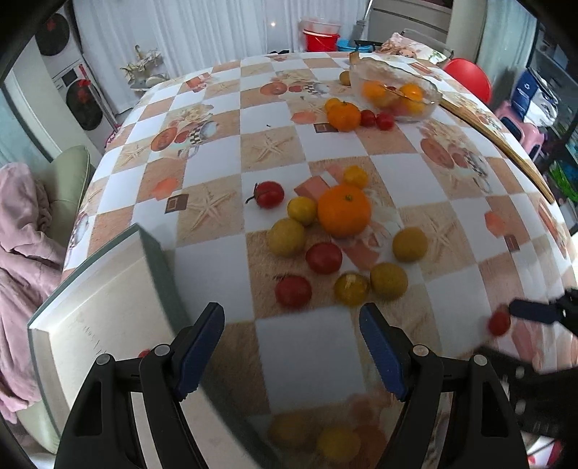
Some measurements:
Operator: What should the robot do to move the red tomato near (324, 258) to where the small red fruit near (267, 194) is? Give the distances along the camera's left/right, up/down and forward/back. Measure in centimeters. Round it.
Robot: left: 4, then up: 5, then forward: 2
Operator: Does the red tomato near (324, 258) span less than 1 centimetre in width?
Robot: No
